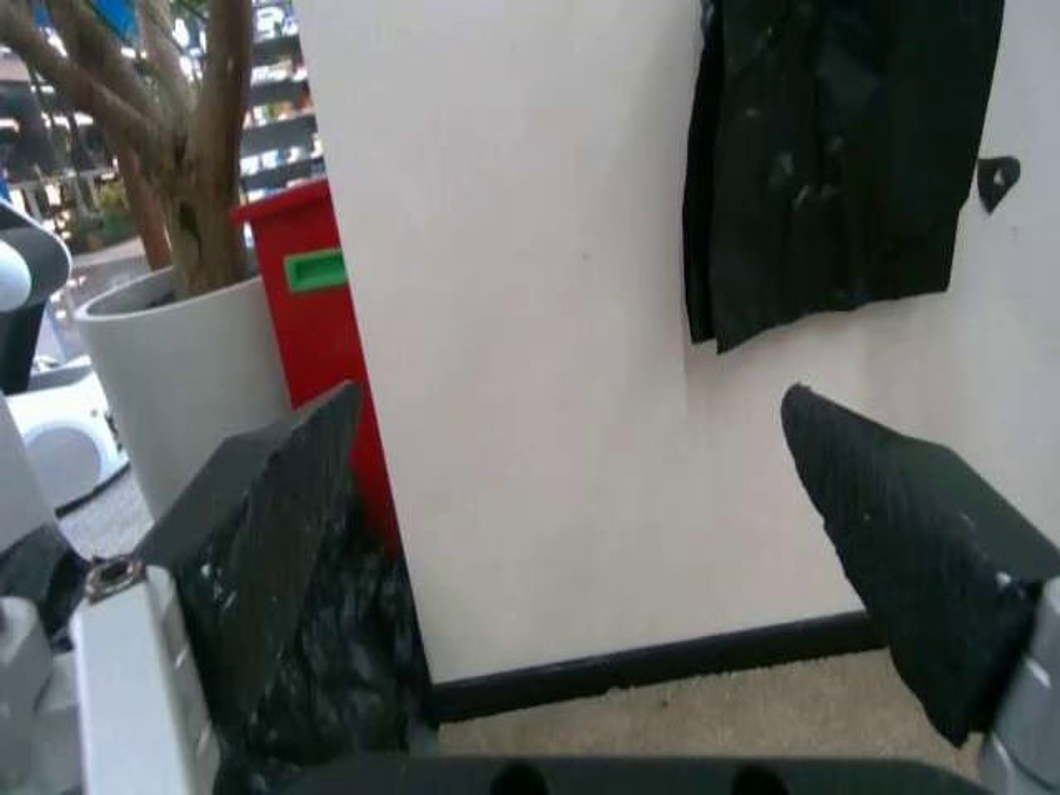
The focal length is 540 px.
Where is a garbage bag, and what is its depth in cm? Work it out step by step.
Position in the image: (833, 148)
Edge pixels: (688, 175), (971, 175)
Apparent size = 971 - 688 = 283 px
Actual size ≈ 29.7 cm
Distance from the camera = focal length × actual size / apparent size = 540 × 29.7 / 283 = 56.7 cm
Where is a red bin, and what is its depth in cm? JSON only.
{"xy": [292, 222], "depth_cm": 73.7}
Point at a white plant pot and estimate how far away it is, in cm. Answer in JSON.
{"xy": [189, 371], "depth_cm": 81.1}
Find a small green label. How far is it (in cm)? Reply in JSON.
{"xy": [318, 269], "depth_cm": 75.3}
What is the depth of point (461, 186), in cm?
58.8
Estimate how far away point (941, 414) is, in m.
0.687
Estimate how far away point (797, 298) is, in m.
0.605
